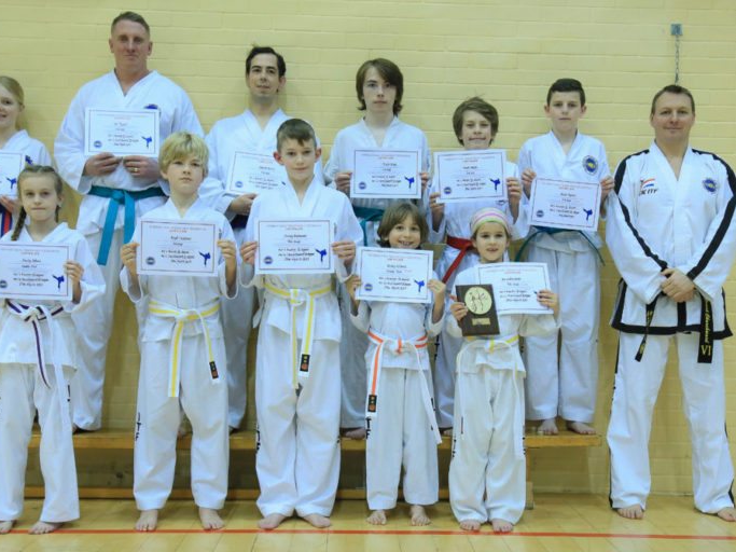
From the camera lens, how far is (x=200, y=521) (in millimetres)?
4227

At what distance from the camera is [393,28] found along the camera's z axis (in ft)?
17.3

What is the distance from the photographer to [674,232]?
182 inches

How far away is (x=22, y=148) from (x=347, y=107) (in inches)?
79.9

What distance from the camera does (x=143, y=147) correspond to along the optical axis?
15.1 feet

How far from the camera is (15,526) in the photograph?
13.5ft

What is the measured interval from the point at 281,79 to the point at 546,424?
8.70 ft

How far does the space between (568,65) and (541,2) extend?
1.49 ft

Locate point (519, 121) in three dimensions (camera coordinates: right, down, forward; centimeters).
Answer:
(99, -101, 527)

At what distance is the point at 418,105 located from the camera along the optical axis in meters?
5.25

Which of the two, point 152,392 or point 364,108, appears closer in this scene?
point 152,392

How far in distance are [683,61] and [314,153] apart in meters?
2.69

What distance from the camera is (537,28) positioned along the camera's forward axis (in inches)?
209

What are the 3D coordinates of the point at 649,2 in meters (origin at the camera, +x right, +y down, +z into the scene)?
(1.85, -1.80, 5.33)

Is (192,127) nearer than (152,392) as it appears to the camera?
No

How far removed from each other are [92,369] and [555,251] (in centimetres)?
285

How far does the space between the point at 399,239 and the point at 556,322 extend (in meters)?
0.93

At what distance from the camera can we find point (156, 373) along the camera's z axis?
410 centimetres

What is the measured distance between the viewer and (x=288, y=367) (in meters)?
4.17

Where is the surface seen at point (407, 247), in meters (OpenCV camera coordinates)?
(0.21, -0.15, 4.32)

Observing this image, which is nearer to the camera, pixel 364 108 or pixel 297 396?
pixel 297 396
